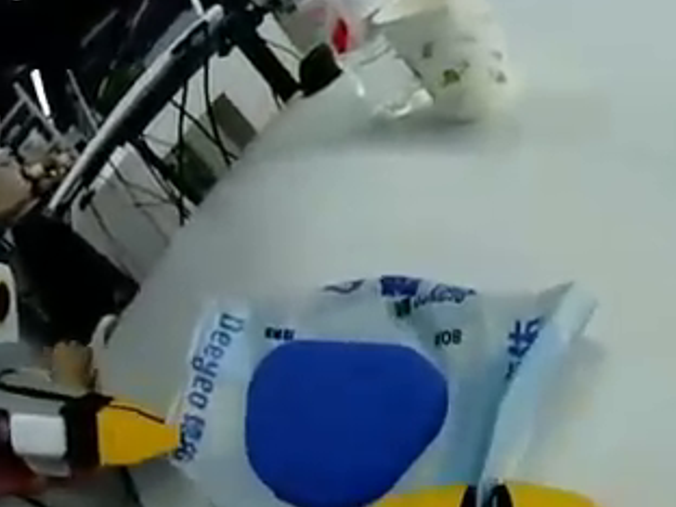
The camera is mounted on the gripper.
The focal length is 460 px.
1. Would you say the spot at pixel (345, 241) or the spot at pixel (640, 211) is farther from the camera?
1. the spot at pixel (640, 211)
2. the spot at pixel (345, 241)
2
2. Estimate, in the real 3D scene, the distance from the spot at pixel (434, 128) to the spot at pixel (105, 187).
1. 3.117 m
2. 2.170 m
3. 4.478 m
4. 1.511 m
4
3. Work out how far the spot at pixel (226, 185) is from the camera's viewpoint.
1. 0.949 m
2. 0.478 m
2
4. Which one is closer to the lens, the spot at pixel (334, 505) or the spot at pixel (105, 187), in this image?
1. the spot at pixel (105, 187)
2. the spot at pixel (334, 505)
2
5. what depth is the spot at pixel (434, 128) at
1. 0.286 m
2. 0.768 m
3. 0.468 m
1
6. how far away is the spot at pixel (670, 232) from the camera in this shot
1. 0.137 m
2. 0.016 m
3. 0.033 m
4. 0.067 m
1
